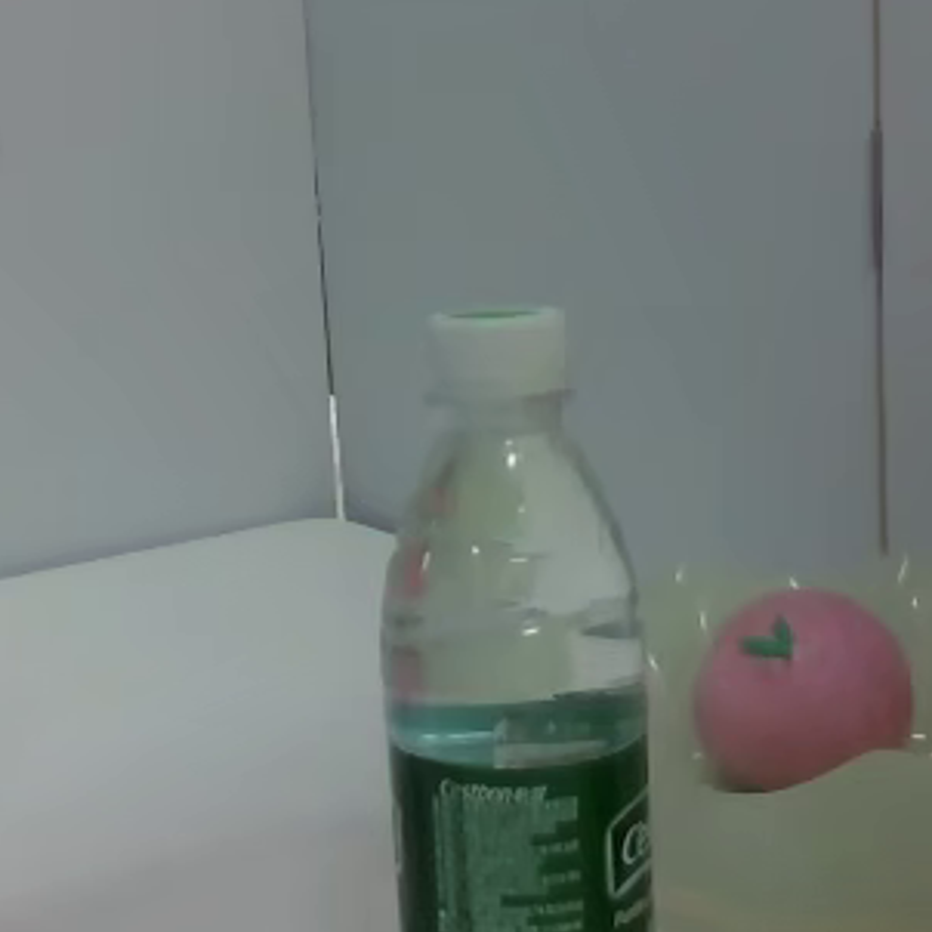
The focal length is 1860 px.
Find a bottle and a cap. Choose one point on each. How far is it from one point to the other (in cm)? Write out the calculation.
Bottle: pixel (513, 634), depth ≈ 40.2 cm
Cap: pixel (498, 350), depth ≈ 40.0 cm
Offset across the image ≈ 6.1 cm
Depth offset = 40.2 - 40.0 = 0.2 cm
Distance = √(offset across the image² + depth offset²) = √(6.1² + 0.2²) = 6.1 cm
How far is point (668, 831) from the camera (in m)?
0.499
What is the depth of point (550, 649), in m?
0.402
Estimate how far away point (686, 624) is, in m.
0.605
